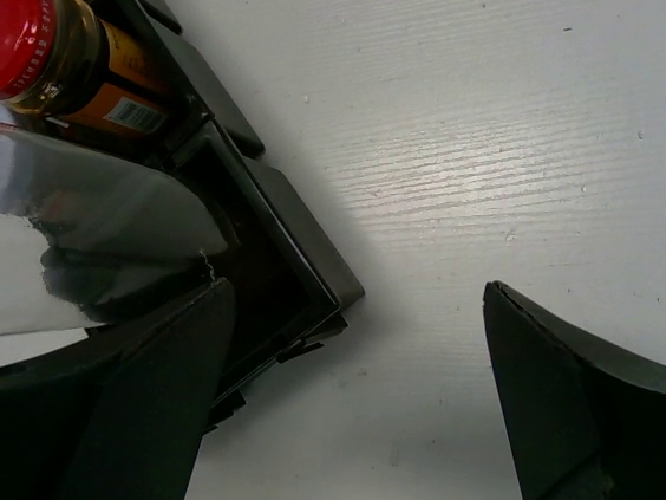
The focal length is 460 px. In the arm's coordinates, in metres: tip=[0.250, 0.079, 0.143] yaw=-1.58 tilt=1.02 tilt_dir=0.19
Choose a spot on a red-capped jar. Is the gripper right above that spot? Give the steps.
Red-capped jar: pixel (47, 37)
Where the gripper would land: (437, 289)
Gap right in the image ≈ -0.148 m
Gap up in the image ≈ 0.111 m
Image right, in the arm's axes = (cos(yaw), sin(yaw)) = (cos(-1.58), sin(-1.58)) = (-0.009, -1.000)
Image up, in the arm's axes = (-sin(yaw), cos(yaw)) = (1.000, -0.009)
Move = gap right × image right + gap up × image up = -0.148 × (-0.009, -1.000) + 0.111 × (1.000, -0.009) = (0.112, 0.147) m
Goal = tip + move = (0.250, 0.079) + (0.112, 0.147) = (0.362, 0.226) m
Length of the move = √(0.112² + 0.147²) = 0.185 m
Lined up (within 0.02 m)? 0.185 ≥ 0.02, so no
